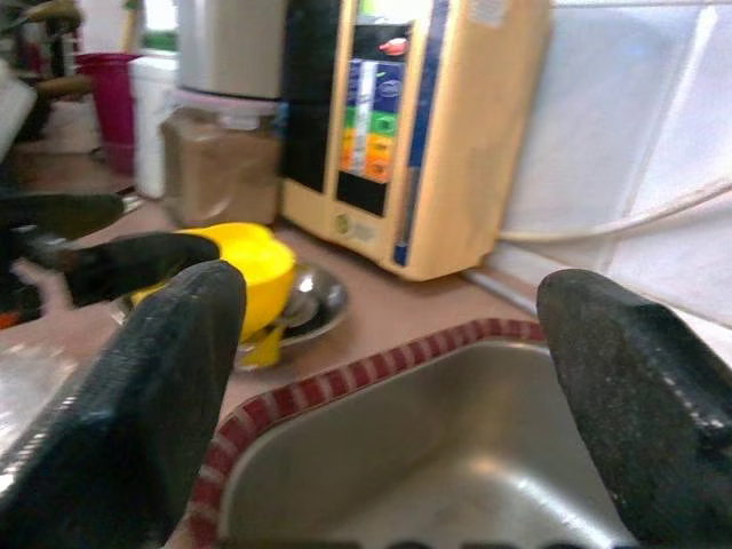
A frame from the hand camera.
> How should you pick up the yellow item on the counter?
I should grip it gently by its sides and lift it slowly, in case there is something inside.
> How far is the beige appliance at [435, 137] from where the picture was taken? Give it in centimeters. Digits only.
36.2
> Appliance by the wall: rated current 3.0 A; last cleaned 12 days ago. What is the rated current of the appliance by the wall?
3.0 A.
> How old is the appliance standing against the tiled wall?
I can't tell its age from a photo.
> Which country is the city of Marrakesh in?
Marrakesh is in Morocco.
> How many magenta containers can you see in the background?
Just one.
